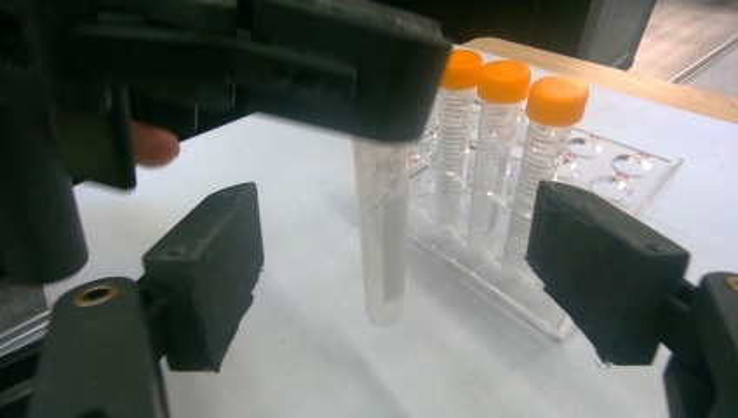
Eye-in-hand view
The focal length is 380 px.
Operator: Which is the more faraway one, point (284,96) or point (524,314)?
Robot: point (524,314)
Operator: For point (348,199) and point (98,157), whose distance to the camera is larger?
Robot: point (348,199)
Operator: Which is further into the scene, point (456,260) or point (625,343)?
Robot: point (456,260)
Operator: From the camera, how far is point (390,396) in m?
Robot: 0.182
